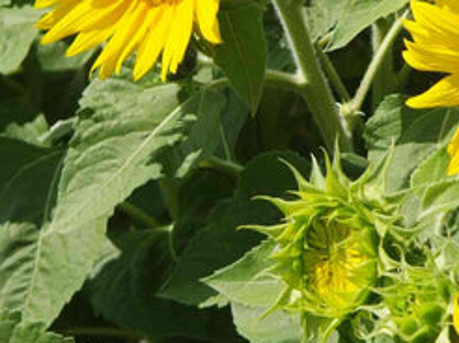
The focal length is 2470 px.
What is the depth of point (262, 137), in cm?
138.1
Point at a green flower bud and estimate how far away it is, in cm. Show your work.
Location: (329, 243)
Endpoints: (308, 317), (346, 178)
Apparent size = sqrt((346 - 308)^2 + (317 - 178)^2) = 144 px
True size: about 6.0 cm
Depth = focal length * true size / apparent size = 2470 * 6.0 / 144 = 102.9 cm
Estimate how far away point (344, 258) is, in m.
1.026
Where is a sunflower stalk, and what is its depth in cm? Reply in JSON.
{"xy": [303, 53], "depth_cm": 118.6}
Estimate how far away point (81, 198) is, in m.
1.193
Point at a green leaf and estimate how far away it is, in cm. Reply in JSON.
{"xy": [64, 200], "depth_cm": 119.6}
